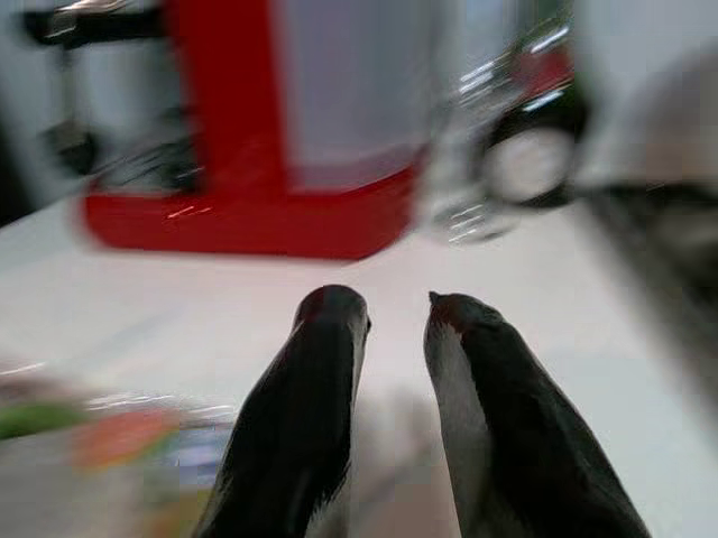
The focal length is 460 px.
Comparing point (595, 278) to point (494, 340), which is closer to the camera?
point (494, 340)

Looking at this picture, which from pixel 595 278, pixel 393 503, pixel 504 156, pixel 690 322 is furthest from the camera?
pixel 504 156

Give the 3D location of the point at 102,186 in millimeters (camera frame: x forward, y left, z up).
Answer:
(335, 189, 57)

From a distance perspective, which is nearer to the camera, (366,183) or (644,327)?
(644,327)

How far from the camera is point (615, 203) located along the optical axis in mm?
348

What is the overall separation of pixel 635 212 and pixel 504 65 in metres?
0.147

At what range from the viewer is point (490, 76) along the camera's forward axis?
308 millimetres

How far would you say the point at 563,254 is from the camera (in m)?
0.305

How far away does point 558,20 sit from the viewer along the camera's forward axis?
0.307 meters

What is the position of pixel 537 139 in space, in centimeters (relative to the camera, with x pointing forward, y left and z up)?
(32.8, -13.6, 9.1)

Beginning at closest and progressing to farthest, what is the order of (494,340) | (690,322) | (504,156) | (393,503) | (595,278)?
(494,340), (393,503), (690,322), (595,278), (504,156)

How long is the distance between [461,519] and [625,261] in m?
0.268

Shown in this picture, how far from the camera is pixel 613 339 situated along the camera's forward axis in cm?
22.5

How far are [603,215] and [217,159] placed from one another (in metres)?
0.283

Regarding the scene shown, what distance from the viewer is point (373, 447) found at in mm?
167

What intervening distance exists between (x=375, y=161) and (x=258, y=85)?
82 mm

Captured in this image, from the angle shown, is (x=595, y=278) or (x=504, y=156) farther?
(x=504, y=156)

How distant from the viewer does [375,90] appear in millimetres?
262

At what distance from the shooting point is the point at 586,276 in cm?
28.0

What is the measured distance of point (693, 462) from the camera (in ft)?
0.524

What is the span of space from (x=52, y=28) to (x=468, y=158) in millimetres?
336

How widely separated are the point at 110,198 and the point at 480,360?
32.2cm

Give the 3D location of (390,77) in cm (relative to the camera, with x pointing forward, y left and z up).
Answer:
(26.6, -2.2, 11.0)
